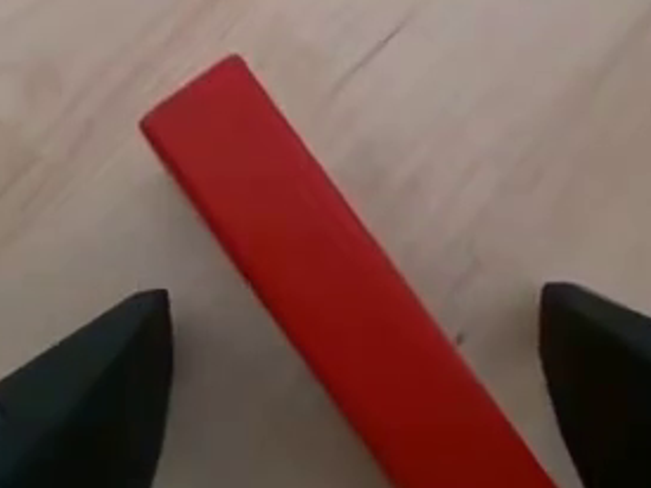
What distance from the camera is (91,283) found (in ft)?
0.336

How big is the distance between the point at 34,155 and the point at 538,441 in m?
0.079

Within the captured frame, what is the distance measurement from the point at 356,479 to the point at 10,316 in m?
0.051

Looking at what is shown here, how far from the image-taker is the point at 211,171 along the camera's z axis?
3.45 inches

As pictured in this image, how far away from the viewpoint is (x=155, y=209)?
0.105m

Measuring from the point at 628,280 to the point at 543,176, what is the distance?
0.061 ft

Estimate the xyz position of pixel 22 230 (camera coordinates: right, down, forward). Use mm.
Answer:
(-41, -2, 102)

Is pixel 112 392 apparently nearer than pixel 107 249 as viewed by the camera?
Yes

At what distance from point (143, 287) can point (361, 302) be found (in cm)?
3.2

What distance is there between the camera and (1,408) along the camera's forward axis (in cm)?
7.0

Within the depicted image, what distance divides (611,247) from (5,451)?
83 millimetres

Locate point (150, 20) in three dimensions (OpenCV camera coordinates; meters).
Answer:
(-0.025, -0.032, 0.107)

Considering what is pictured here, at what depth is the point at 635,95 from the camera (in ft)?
0.370

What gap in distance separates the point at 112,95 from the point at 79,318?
0.102 feet

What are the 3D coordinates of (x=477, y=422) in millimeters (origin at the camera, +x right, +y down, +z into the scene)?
(17, 20, 88)

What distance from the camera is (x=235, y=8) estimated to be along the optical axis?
0.109 metres

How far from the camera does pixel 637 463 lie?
0.084 metres

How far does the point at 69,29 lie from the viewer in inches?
4.18

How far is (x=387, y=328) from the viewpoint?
3.46 inches

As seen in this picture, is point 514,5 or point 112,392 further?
point 514,5
